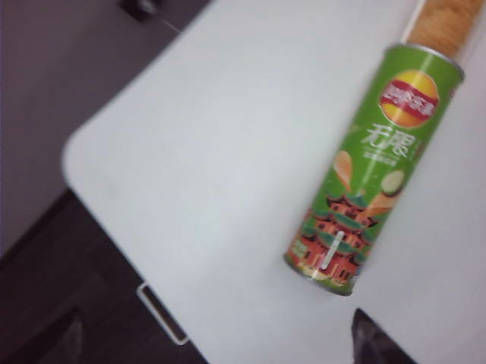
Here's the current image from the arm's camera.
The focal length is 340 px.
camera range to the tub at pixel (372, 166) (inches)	11
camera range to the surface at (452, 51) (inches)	11
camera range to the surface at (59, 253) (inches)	49
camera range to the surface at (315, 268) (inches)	11
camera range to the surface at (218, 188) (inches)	15
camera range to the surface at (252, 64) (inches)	15
